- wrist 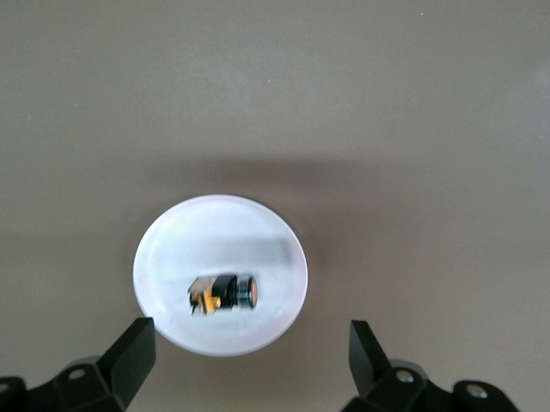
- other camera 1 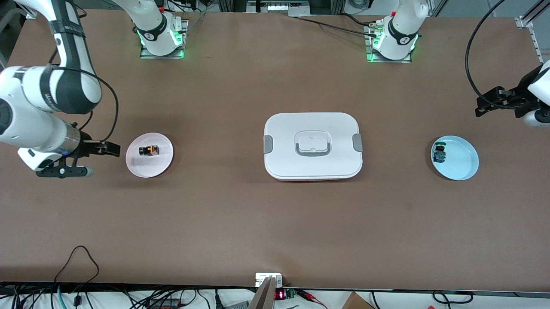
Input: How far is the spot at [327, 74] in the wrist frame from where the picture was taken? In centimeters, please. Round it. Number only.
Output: 33
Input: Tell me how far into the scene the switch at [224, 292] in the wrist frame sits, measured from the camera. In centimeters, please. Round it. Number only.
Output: 34
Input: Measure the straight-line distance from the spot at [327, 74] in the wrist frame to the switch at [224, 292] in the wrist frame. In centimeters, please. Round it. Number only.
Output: 24
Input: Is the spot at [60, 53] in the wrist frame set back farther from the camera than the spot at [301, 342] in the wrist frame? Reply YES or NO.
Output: NO
